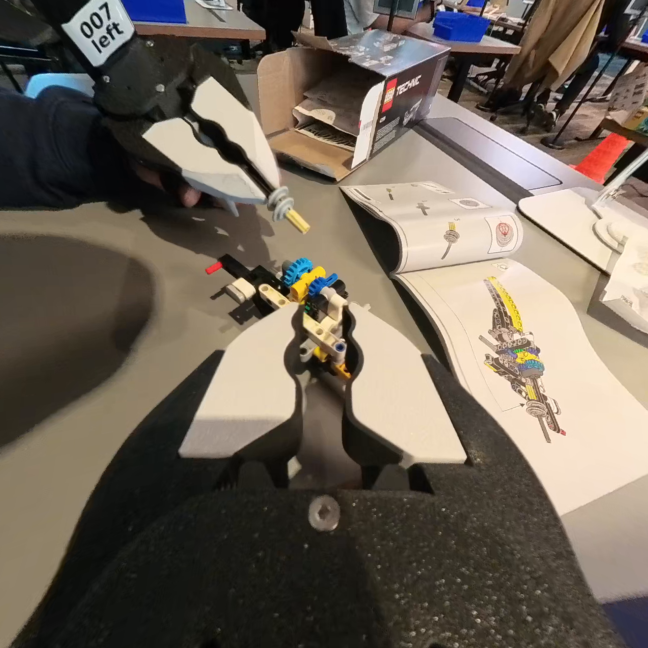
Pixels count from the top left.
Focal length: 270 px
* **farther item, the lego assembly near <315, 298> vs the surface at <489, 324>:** the surface at <489, 324>
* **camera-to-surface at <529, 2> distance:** 369 centimetres
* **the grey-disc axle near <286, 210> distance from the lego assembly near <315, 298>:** 6 centimetres
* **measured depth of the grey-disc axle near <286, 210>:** 17 centimetres
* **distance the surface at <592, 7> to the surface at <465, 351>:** 389 centimetres
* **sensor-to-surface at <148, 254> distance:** 24 centimetres
